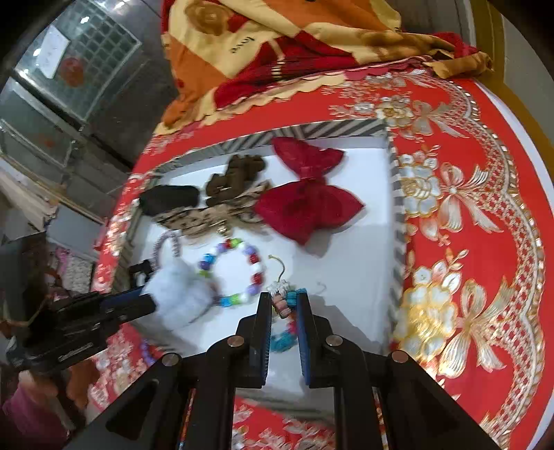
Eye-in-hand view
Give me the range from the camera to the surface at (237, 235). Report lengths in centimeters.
From where the picture was taken, the surface at (237, 235) is about 20.7 centimeters away.
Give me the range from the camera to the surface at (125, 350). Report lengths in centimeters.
From where the picture was taken, the surface at (125, 350) is about 23.7 centimeters away.
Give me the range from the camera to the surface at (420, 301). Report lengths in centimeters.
From where the picture was taken, the surface at (420, 301) is about 12.3 centimeters away.
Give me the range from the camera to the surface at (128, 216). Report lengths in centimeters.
From where the picture was taken, the surface at (128, 216) is about 36.7 centimeters away.
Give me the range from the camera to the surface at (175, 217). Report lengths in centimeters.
From where the picture was taken, the surface at (175, 217) is about 21.0 centimeters away.
